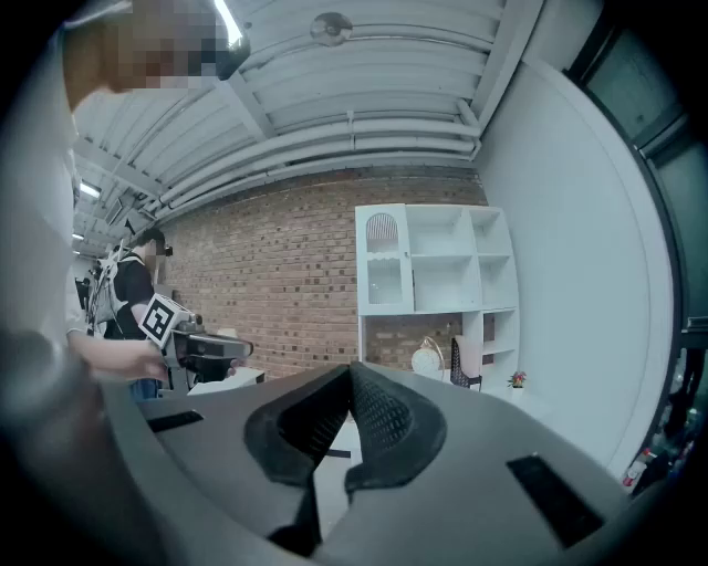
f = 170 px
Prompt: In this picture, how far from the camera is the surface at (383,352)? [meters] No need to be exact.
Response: 1.17 m

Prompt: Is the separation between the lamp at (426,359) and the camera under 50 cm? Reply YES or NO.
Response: NO

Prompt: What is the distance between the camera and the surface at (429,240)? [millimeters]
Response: 1149 mm

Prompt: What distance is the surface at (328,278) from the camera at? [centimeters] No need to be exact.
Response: 130 cm

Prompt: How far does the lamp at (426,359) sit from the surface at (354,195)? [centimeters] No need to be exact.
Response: 135 cm

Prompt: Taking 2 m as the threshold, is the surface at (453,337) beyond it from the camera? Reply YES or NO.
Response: NO

